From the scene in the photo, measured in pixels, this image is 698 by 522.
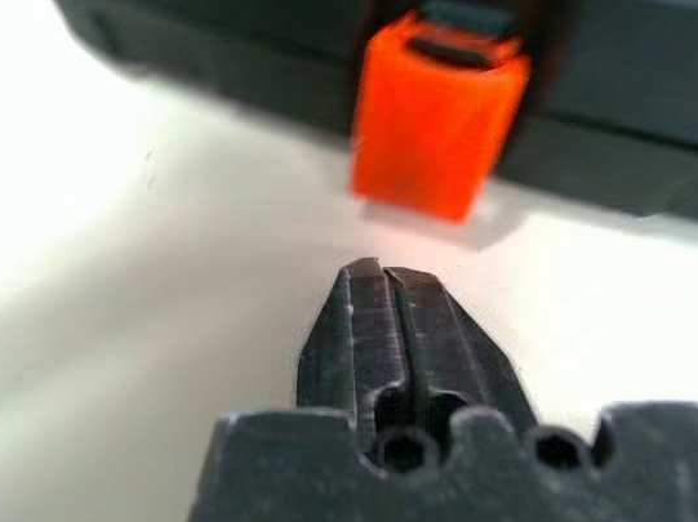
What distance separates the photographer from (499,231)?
0.120 metres

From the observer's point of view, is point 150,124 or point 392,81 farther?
point 150,124

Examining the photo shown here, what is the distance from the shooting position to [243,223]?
0.390 feet

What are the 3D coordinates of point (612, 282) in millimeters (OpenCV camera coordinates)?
(60, 5, 116)

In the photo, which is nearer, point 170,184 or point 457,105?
point 457,105

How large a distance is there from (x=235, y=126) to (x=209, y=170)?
0.051 ft

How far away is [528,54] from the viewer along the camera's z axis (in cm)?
9.4

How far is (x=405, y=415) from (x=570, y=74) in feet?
0.218

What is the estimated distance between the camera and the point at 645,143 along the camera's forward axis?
3.76 inches

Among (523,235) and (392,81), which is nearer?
(392,81)

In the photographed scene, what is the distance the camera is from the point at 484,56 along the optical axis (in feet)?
0.298

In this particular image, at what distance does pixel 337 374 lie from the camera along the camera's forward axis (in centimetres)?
6.5

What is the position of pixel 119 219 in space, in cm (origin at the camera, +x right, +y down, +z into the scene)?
(-5.3, -1.0, 11.8)

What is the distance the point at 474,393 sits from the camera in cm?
6.2

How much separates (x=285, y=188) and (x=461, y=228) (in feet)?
0.142

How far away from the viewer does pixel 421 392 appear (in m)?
0.063

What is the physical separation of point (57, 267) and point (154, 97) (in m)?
0.054

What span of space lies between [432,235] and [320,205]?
28 millimetres

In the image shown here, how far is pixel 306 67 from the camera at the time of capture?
4.19 inches

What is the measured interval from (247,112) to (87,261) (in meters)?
0.055

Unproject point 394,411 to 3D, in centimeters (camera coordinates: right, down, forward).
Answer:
(0.6, 1.9, 6.3)
